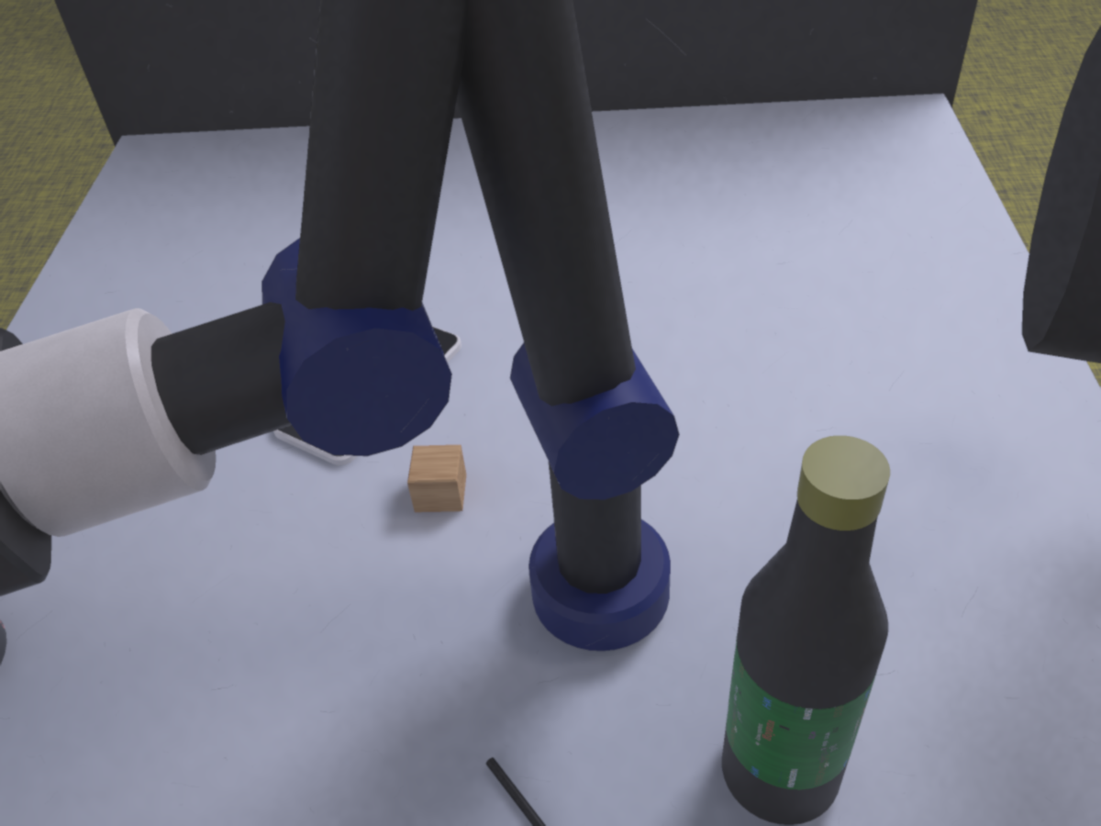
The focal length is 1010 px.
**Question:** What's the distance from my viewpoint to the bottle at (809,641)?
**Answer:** 0.393 meters.

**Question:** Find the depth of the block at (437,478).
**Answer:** 0.630 meters.

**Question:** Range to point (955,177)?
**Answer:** 0.879 meters.

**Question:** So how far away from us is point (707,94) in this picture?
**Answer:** 0.983 meters.

